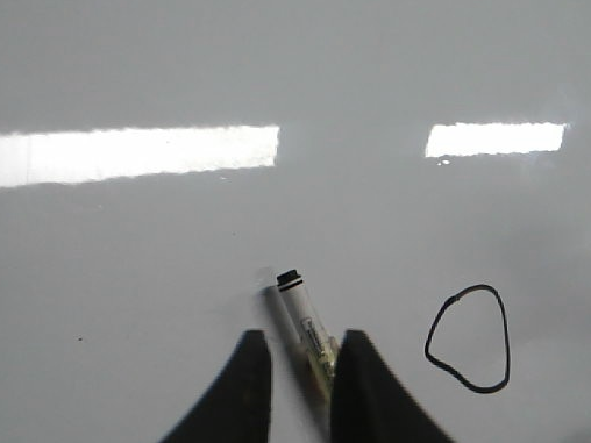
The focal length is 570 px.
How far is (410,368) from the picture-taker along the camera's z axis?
0.38 meters

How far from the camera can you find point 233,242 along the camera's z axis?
325 millimetres

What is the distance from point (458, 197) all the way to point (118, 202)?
0.25 m

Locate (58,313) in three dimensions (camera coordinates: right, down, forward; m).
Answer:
(-0.109, 0.042, 0.270)

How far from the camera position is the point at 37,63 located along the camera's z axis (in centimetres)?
28.6

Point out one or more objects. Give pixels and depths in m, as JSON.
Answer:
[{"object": "marker", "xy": [300, 307], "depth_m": 0.328}]

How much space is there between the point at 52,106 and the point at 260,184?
0.387 ft

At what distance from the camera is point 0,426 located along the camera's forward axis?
0.819ft

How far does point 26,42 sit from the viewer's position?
285 mm

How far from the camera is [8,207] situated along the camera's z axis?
0.27 meters

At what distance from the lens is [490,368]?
41.8 centimetres

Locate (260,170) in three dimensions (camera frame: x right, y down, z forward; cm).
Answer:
(-2.1, -3.1, 34.3)

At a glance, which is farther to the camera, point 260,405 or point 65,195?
point 65,195

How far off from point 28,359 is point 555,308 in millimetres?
389

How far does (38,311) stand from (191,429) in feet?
0.70

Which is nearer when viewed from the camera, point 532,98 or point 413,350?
point 413,350

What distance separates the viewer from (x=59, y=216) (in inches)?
10.92

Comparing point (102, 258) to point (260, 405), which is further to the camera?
point (102, 258)
